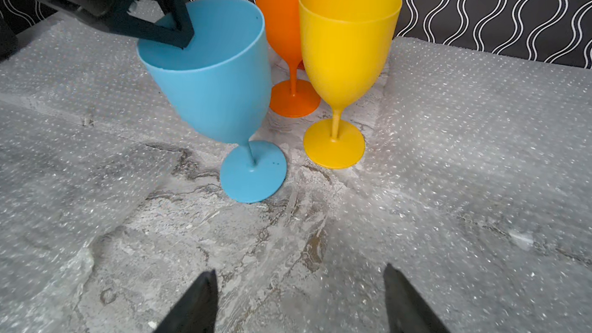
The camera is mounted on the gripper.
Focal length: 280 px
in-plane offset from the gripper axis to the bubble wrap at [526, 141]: 27.3 cm right, 8.6 cm down
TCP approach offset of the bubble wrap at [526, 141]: 25.3 cm
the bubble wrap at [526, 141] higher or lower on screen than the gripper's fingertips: higher
